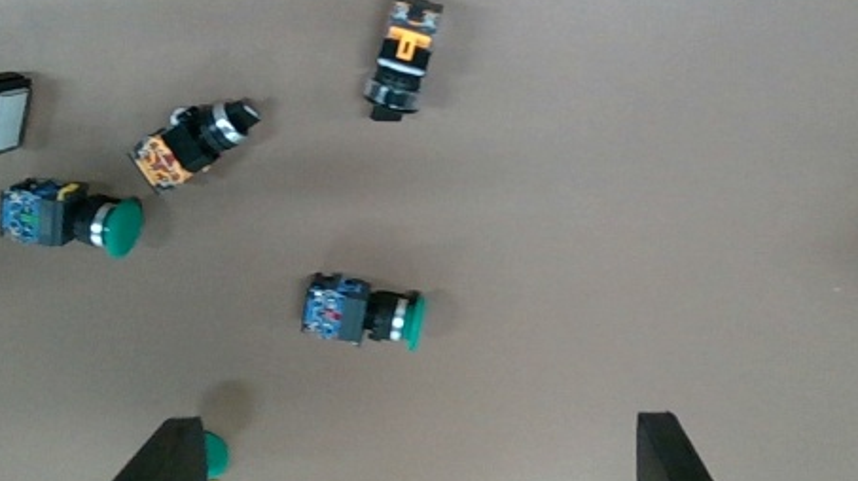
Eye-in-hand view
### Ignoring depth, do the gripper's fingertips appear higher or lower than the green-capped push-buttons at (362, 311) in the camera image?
The gripper's fingertips are lower in the camera image.

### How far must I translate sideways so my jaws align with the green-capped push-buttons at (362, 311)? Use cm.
It's 5.7 cm to the left.

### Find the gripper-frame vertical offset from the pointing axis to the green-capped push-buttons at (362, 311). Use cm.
Go 7.6 cm down.

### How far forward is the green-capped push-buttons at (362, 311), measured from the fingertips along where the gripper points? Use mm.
310 mm from the fingertips.

